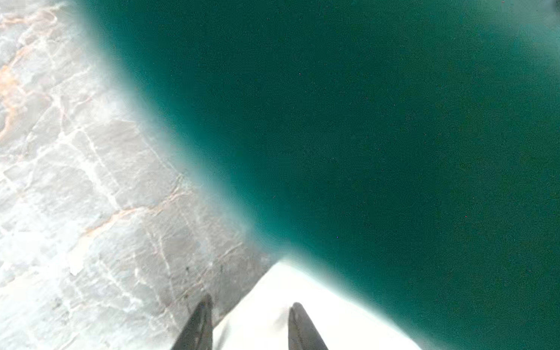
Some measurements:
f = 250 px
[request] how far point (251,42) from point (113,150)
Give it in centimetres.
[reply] I'd say 7.5 centimetres.
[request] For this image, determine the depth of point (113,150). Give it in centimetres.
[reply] 9.9 centimetres.
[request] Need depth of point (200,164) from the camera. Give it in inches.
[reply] Roughly 4.2 inches.
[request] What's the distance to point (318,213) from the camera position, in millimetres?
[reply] Approximately 116 millimetres.
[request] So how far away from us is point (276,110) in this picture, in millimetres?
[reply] The depth is 114 millimetres.
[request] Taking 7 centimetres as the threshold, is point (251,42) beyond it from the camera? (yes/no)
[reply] Yes
